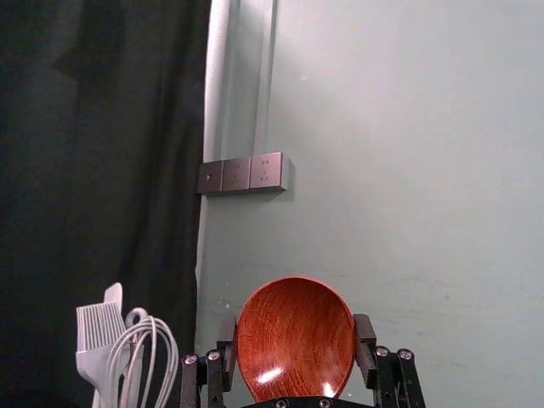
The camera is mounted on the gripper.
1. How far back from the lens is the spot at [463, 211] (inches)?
24 in.
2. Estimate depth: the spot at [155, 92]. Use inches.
34 in.
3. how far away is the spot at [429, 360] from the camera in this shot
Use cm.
60 cm.
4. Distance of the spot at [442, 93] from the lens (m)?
0.67 m.
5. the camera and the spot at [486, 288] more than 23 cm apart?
Yes.
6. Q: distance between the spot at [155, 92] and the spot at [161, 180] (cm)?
23 cm.
